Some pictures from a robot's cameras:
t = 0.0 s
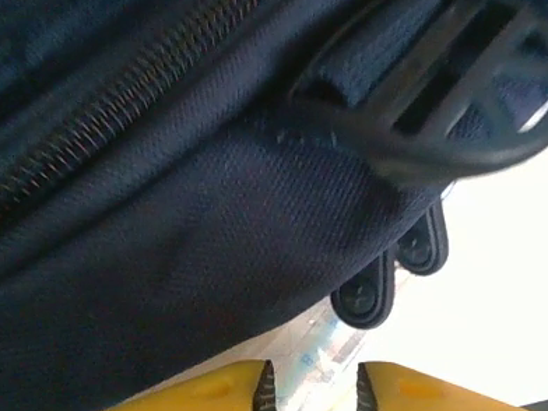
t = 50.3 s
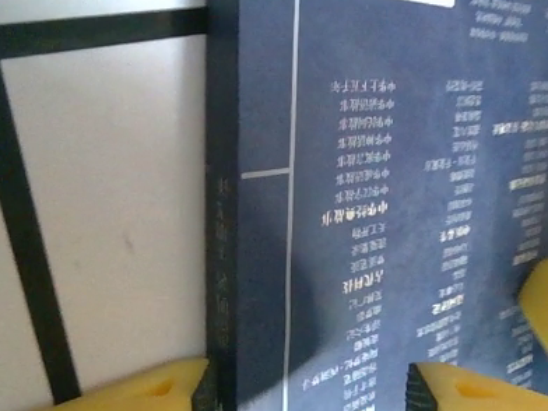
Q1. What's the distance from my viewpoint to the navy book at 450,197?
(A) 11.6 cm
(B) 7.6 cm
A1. A

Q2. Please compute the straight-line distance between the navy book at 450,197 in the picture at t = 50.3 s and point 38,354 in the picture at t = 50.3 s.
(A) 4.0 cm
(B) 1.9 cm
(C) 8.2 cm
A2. C

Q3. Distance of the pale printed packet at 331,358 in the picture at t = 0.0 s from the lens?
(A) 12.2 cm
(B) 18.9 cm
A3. A

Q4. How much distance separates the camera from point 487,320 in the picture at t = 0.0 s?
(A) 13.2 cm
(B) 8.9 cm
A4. A

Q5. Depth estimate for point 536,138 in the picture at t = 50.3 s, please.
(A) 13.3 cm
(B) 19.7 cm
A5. A

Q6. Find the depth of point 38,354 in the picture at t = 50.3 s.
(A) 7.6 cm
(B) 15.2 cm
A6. A

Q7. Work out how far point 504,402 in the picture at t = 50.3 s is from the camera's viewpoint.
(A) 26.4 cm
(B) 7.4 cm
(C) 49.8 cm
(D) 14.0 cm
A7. B

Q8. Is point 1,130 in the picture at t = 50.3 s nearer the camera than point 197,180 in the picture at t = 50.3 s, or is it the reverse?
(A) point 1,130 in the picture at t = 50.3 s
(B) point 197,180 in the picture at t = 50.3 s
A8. A

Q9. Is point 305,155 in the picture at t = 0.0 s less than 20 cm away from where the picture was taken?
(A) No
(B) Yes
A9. B

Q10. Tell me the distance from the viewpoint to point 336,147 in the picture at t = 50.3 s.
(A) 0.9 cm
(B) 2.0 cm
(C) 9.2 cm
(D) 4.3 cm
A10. C

